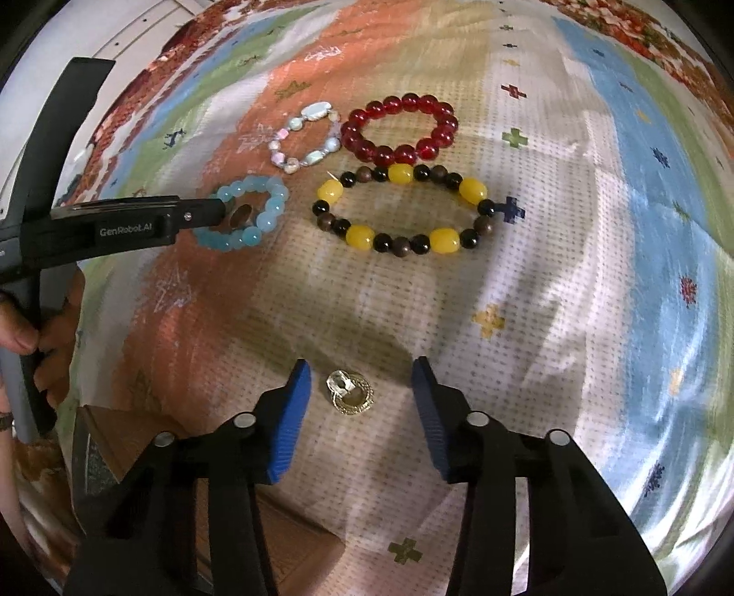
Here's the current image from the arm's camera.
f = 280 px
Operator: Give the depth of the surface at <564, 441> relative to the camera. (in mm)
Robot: 61 mm
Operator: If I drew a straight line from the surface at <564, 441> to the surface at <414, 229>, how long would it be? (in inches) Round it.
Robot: 5 in
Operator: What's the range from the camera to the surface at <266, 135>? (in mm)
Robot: 186 mm
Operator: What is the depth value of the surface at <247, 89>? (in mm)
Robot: 218 mm
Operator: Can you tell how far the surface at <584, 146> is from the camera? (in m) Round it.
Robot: 0.12 m
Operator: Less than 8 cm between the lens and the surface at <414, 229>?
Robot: No
